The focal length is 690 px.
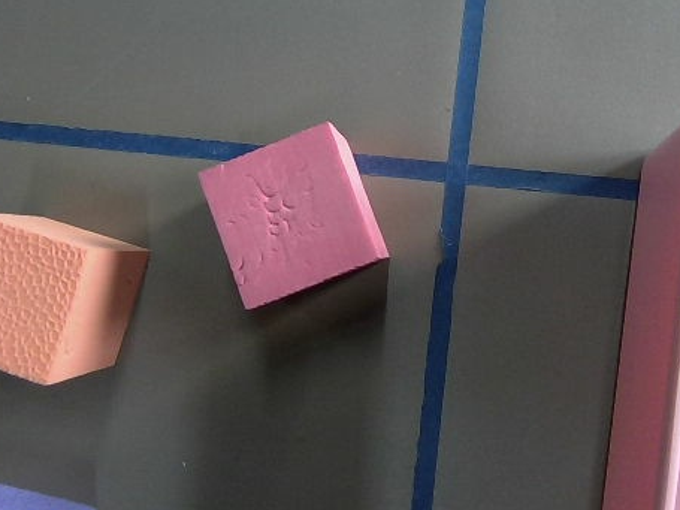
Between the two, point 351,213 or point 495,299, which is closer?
point 351,213

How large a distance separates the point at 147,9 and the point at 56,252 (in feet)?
0.455

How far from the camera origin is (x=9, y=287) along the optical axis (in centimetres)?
30.2

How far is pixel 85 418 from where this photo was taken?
1.189ft

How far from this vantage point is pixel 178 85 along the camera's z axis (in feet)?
1.165

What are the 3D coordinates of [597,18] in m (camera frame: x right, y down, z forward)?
(0.125, -0.115, 0.325)

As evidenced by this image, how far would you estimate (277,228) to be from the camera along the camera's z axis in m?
0.289

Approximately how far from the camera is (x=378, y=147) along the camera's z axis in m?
0.340

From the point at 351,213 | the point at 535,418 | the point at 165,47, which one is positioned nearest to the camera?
the point at 351,213

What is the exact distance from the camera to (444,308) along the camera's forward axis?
0.336 m

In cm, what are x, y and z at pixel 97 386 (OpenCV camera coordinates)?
(-12.2, 6.6, 36.1)

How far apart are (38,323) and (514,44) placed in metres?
0.251

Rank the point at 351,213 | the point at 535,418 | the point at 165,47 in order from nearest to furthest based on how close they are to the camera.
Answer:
the point at 351,213, the point at 535,418, the point at 165,47

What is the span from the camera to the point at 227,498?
35.2 cm

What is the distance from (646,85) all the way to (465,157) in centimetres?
9.4

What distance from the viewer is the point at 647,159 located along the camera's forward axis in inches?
12.27

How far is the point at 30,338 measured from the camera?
301 mm

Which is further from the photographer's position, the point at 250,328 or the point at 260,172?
the point at 250,328

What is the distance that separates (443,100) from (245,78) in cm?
10.0

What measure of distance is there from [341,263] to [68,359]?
0.416 feet

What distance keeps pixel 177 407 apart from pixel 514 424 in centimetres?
16.7

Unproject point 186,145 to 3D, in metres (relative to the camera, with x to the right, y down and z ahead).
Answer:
(-0.078, -0.056, 0.354)

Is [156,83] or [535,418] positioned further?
[156,83]
